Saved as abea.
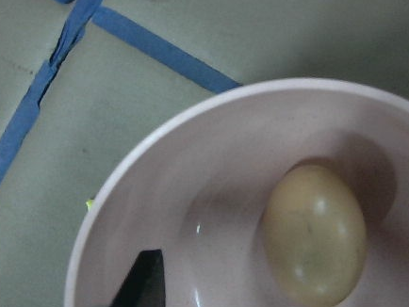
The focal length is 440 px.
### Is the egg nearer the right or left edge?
right

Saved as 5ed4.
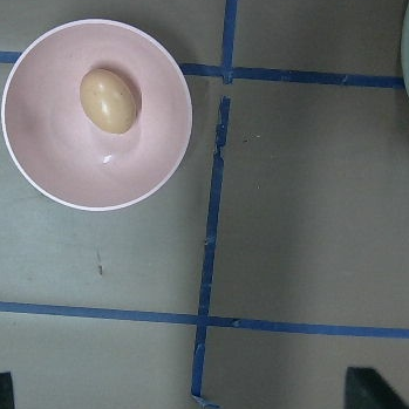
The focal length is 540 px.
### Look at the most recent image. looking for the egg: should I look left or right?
left

